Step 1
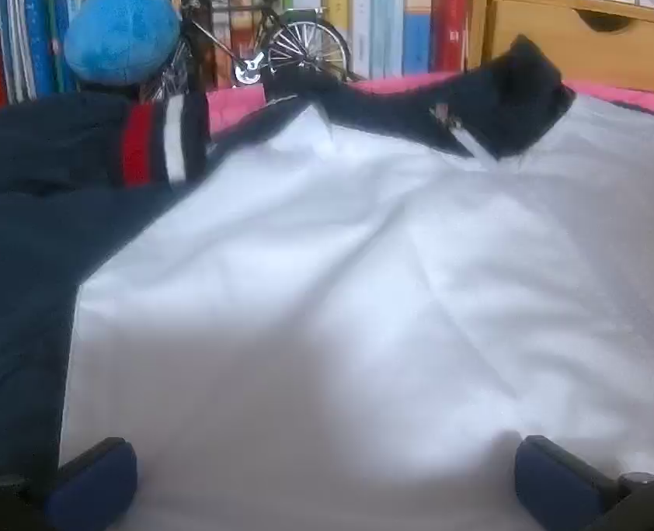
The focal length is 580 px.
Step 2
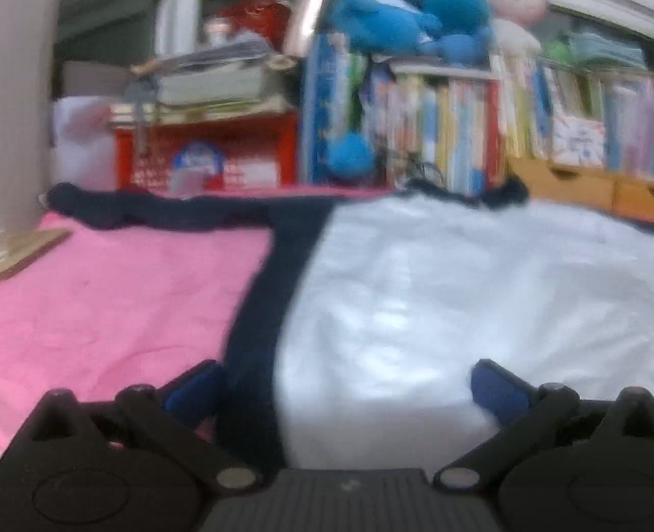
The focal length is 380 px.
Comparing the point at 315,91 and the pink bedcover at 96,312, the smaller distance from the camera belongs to the pink bedcover at 96,312.
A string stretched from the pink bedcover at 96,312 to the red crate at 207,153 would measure 49.2cm.
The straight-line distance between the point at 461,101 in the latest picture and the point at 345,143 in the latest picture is 23.4cm.
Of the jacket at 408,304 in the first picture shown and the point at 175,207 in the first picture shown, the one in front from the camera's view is the jacket at 408,304 in the first picture shown.
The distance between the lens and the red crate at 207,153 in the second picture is 63.5cm.
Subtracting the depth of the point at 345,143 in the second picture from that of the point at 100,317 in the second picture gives -38.8cm.
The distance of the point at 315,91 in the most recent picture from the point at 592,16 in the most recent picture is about 72.5cm.
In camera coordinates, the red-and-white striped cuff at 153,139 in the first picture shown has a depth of 27.4cm.
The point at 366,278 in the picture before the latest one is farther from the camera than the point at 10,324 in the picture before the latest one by 2.9cm.
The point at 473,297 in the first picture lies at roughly 19.1cm from the camera.
